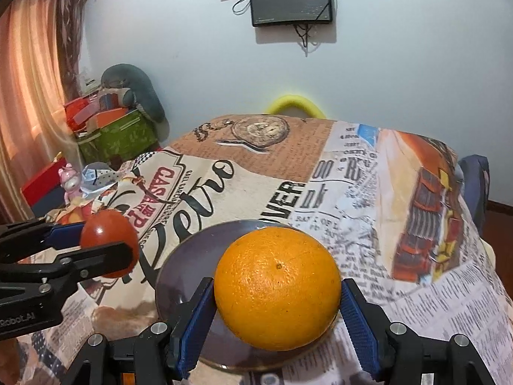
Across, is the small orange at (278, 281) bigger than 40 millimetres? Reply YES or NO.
YES
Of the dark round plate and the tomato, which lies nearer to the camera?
The tomato, I think.
